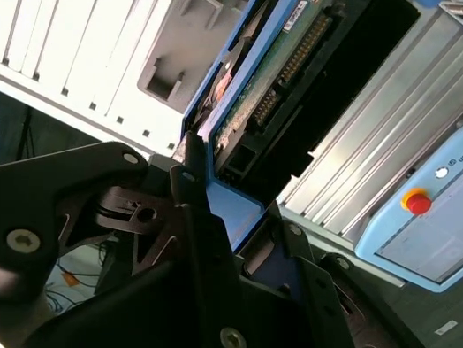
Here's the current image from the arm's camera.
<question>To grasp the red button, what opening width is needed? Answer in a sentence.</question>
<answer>My estimate is 29 millimeters.</answer>
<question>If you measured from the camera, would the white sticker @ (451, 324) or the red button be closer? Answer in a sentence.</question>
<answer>That's the red button.</answer>
